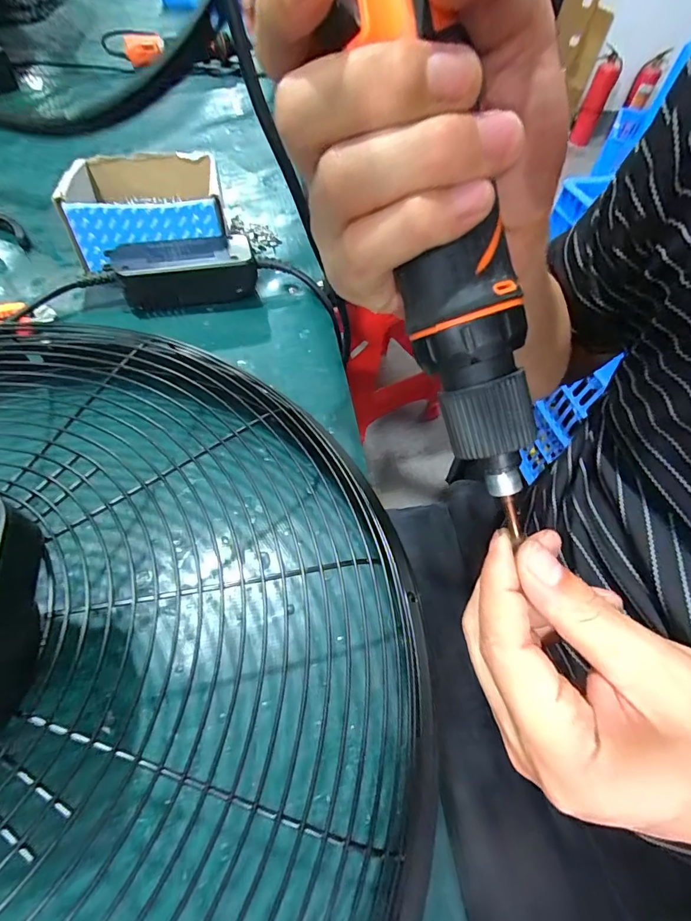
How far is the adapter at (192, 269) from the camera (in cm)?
39.2
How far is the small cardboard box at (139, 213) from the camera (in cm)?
42.5
